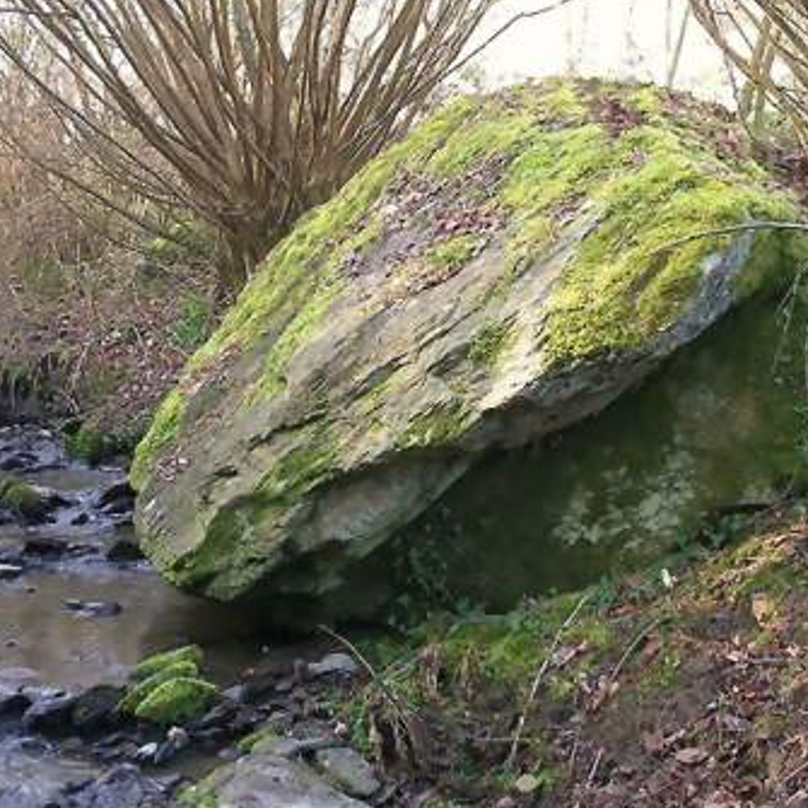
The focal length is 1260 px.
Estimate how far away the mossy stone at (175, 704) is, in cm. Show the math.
Endpoints: (135, 719), (214, 685)
Physical span: about 35.0 cm
Span in the image = sqrt((214 - 135)^2 + (719 - 685)^2) = 86 px
Distance = focal length * physical span / span in the image = 1260 * 35.0 / 86 = 512.8 cm
